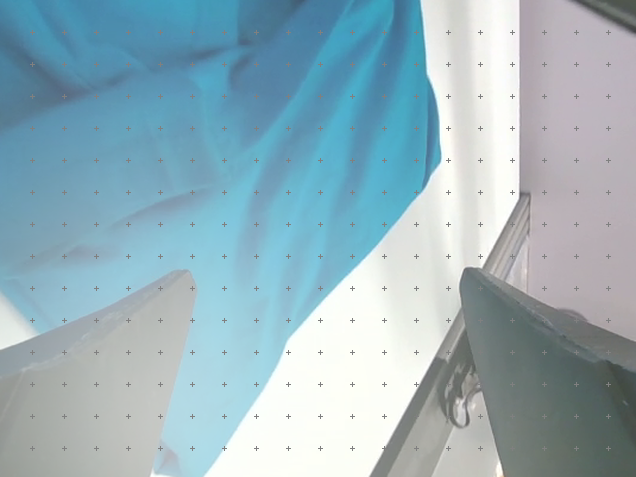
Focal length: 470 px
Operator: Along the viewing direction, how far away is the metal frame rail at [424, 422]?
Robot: Its depth is about 51.7cm.
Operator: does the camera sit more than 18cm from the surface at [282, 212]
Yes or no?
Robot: Yes
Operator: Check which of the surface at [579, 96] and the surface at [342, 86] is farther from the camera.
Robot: the surface at [579, 96]
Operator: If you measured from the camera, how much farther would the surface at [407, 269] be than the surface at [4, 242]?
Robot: 28.0cm behind.
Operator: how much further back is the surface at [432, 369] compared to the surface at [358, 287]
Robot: Approximately 18.2cm.
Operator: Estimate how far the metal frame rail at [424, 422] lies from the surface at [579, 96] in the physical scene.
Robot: Roughly 49.8cm.
